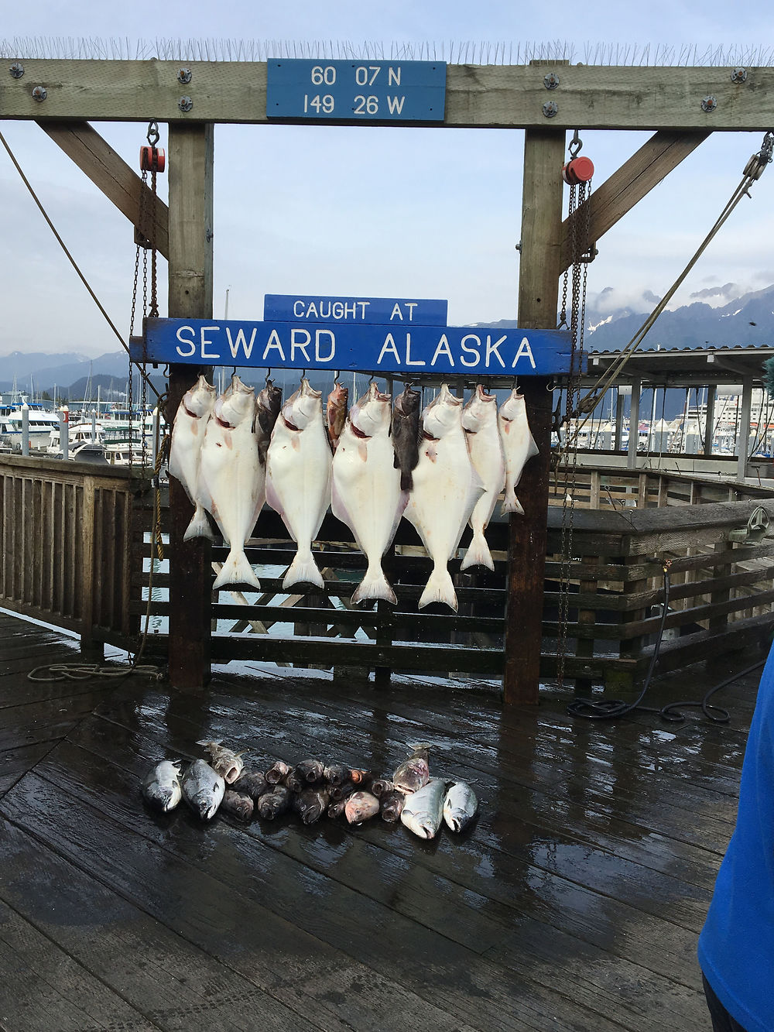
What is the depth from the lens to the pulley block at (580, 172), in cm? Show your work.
Edge pixels: (562, 171), (594, 171)
Real size across the view ≈ 16.3 cm
Size in the image = 594 - 562 = 32 px
Focal length ≈ 800 px
Distance from the camera = focal length × real size / size in the image = 800 × 16.3 / 32 = 407.5 cm
